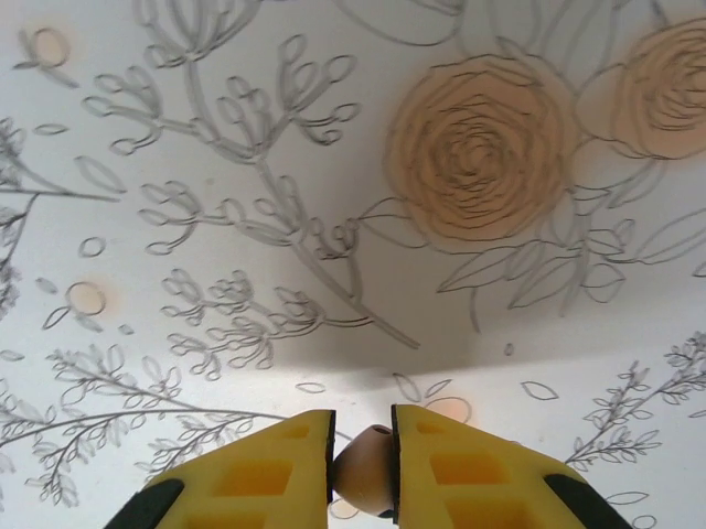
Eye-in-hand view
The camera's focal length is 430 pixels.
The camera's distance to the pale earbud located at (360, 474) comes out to 89 mm.
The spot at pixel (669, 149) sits 88 mm from the camera.
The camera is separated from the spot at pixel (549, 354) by 105 mm.
